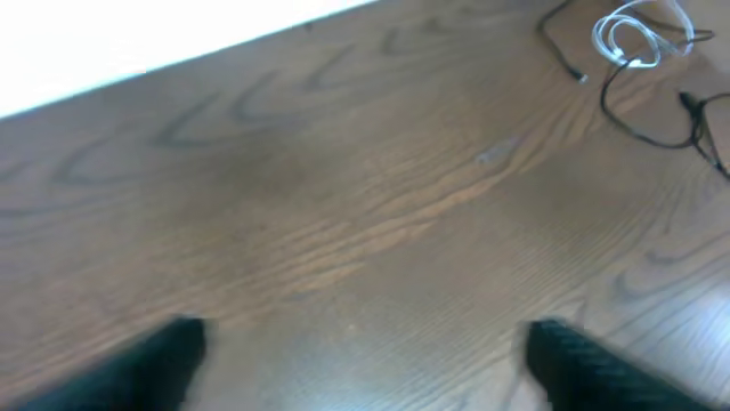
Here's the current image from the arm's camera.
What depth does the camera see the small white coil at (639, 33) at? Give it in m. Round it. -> 0.66 m
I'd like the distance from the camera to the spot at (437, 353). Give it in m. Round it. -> 0.41 m
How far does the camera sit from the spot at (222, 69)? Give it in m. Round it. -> 0.49 m
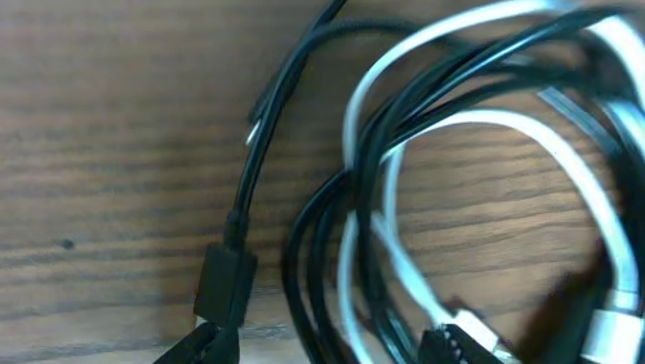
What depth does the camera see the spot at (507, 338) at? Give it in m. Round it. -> 0.14 m
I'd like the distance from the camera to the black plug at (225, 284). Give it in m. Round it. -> 0.12 m
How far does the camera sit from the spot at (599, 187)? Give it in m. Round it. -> 0.15 m
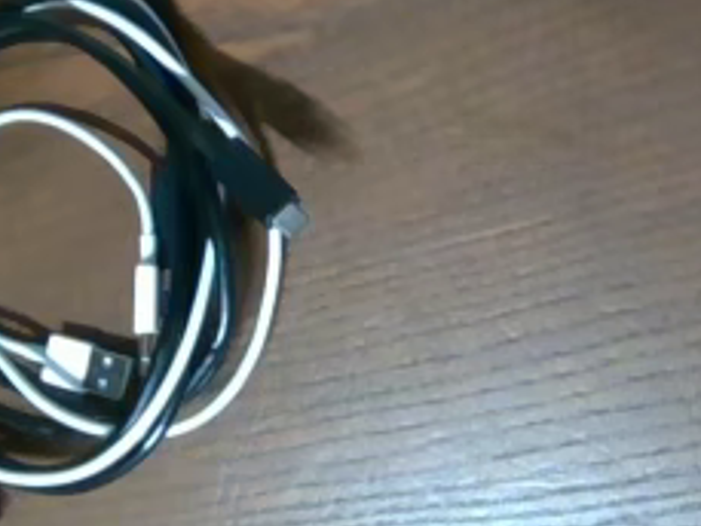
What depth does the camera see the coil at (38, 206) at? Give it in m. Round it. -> 0.27 m
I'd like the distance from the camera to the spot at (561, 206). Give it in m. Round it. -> 0.23 m
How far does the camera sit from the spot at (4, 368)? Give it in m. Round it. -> 0.27 m
